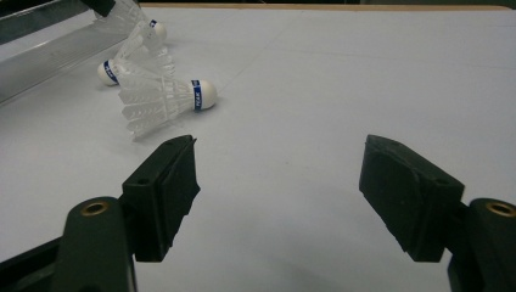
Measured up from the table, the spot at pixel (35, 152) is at 0.0 inches.
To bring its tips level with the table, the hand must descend 2.1 inches.
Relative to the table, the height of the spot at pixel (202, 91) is 0.8 inches.
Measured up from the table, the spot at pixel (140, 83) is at 1.8 inches.
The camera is 5.3 inches above the table.
